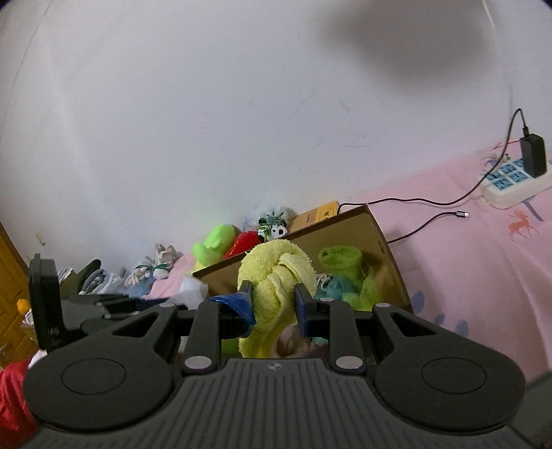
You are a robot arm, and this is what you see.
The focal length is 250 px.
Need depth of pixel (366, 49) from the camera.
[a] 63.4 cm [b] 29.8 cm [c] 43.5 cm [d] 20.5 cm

c

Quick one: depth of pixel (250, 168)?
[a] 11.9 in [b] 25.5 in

b

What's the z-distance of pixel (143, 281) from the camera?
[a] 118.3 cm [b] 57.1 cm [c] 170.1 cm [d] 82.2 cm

d

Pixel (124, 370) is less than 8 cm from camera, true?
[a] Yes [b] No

a

